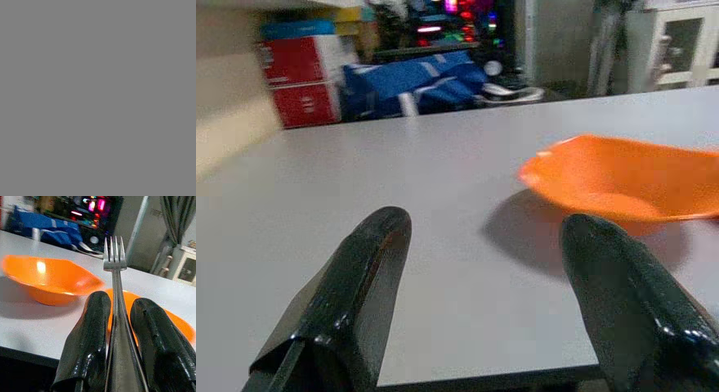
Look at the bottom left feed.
Given pixel (76, 267) and the metal fork at (114, 261), return the one farther from the camera.
Pixel (76, 267).
Who's farther from the camera here, pixel (48, 224) or pixel (124, 308)?
Pixel (48, 224).
Checking: how far is pixel (60, 225) from my camera right now? Roughly is fine.
848 mm.
Find the depth of pixel (122, 246). Roughly is fine.
163 mm.
Please report the distance between the lens and pixel (24, 360). Roughly is fine.
196 mm.
Guess how far pixel (47, 296) is from the lens. Roughly is fine.
272 mm.
